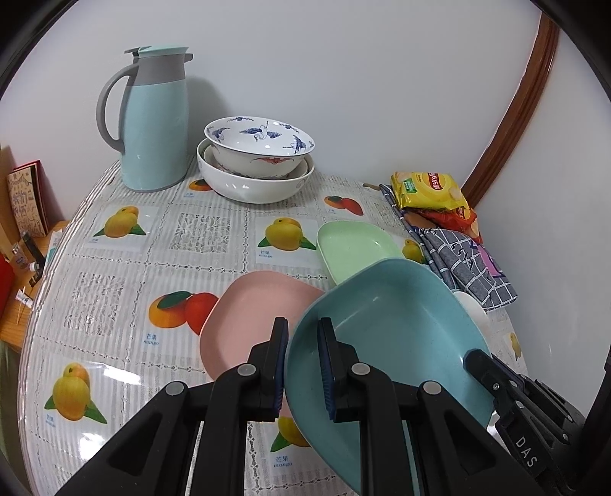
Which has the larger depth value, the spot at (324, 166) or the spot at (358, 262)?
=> the spot at (324, 166)
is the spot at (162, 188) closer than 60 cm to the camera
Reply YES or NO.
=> YES
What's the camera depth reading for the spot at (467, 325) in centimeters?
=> approximately 14.1 cm
